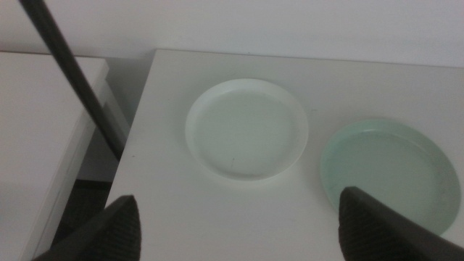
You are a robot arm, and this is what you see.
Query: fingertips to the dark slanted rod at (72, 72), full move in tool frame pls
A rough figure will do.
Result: left by 182 mm, up by 0 mm and forward by 269 mm
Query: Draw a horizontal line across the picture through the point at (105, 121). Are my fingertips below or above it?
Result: below
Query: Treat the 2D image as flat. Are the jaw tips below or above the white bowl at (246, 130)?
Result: below
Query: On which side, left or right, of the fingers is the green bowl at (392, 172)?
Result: right
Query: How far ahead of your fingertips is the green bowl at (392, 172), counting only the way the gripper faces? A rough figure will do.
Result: 331 mm
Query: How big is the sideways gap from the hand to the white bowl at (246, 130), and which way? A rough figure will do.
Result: right by 21 mm
